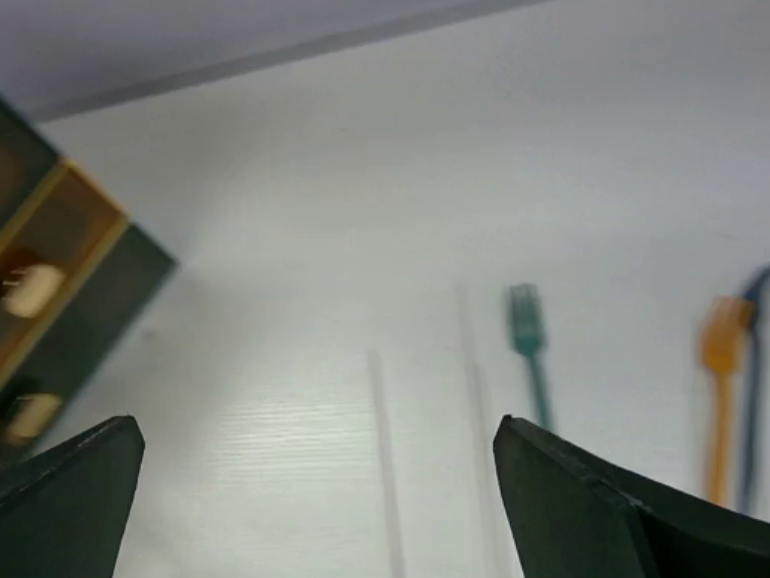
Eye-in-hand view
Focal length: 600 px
Question: Would a 30cm advance of the TCP along its approach vector fall short of the teal fork at (528,341)?
A. No
B. Yes
Answer: A. No

Question: Find the distance between the teal handle at (536,372) and the camera.
A. 88.9cm
B. 27.3cm
C. 40.5cm
D. 60.0cm
Answer: C. 40.5cm

Question: How far left/right must the TCP travel to sit in line with the orange fork at (723,327)?
A. right by 26.2cm
B. left by 26.2cm
Answer: A. right by 26.2cm

Question: how far sideways is the teal fork at (528,341) from the tool tip
A. left by 14.7cm
B. right by 14.7cm
Answer: B. right by 14.7cm

Question: For the teal handle at (536,372), what's the left/right correction for the gripper?
A. left by 15.0cm
B. right by 15.0cm
Answer: B. right by 15.0cm

